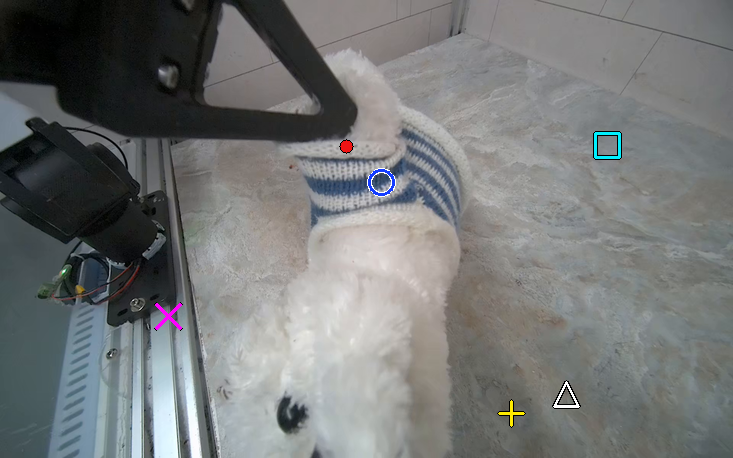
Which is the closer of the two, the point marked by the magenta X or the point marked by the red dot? The point marked by the red dot
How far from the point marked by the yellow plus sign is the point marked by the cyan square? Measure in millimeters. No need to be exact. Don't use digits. Three hundred eighty-two millimetres
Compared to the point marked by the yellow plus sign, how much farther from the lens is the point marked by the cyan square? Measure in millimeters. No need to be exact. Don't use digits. One hundred fifty-four millimetres
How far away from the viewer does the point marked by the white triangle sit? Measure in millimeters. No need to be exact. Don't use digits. Two hundred fourteen millimetres
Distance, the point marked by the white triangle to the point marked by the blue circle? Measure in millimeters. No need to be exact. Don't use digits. Two hundred forty millimetres
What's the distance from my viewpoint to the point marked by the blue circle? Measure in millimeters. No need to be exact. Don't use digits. One hundred fourteen millimetres
